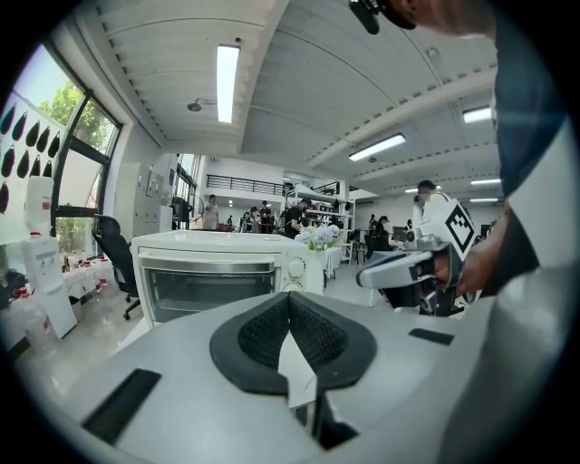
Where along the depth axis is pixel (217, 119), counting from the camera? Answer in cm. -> 197 centimetres
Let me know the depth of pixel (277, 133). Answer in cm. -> 250 centimetres
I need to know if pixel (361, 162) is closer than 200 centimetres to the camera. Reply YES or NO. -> NO
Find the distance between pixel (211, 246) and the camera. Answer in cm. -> 28 centimetres
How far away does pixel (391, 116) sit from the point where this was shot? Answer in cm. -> 144 centimetres
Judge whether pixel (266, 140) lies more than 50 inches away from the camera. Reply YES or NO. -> YES
